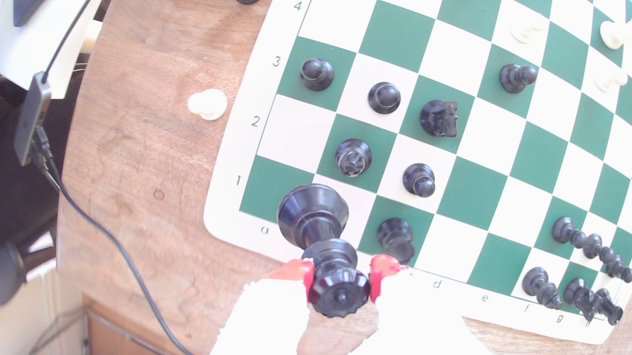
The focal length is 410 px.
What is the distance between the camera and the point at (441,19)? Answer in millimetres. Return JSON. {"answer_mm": 215}
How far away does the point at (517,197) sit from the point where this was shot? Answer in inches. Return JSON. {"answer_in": 9.0}
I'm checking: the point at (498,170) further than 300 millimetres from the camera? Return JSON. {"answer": false}
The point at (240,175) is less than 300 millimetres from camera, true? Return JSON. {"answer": true}
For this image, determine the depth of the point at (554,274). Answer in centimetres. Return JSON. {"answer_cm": 23.7}
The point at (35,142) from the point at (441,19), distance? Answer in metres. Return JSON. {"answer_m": 0.328}
